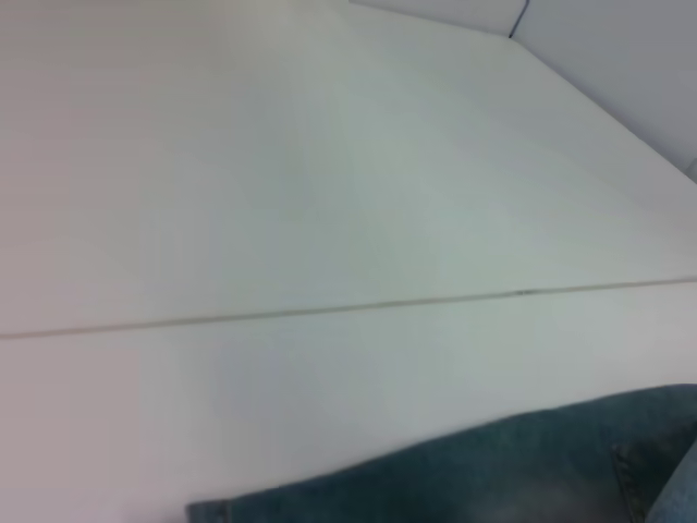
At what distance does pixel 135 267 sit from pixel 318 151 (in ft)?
0.793

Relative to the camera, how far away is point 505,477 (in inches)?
14.15

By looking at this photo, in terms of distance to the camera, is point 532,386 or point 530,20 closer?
point 532,386

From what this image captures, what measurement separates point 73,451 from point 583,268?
0.456m

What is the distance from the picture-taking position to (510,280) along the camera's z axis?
534 mm

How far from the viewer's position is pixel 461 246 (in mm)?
548

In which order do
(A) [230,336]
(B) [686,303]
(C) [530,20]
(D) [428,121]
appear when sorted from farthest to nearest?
(C) [530,20] > (D) [428,121] > (B) [686,303] > (A) [230,336]

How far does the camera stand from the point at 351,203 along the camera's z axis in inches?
21.24

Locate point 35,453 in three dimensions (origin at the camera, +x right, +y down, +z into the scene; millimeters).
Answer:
(-130, 80, 285)

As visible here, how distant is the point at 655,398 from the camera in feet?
1.507

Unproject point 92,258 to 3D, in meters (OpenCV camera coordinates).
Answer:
(-0.144, -0.004, 0.387)

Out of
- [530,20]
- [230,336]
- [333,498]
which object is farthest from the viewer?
[530,20]

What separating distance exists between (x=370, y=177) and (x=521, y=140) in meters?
0.286

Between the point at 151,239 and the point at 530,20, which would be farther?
the point at 530,20

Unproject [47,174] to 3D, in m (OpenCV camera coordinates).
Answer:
(-0.189, -0.058, 0.432)

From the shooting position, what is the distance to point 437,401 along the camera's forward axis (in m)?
0.397

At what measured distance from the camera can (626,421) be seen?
1.410 feet

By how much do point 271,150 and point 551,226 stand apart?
10.95 inches

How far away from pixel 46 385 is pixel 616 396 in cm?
35.5

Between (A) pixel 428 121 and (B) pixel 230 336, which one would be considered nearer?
(B) pixel 230 336

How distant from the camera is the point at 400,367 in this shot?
0.408 meters

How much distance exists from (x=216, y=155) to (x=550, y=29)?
2.516 ft

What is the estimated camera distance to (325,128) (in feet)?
2.069
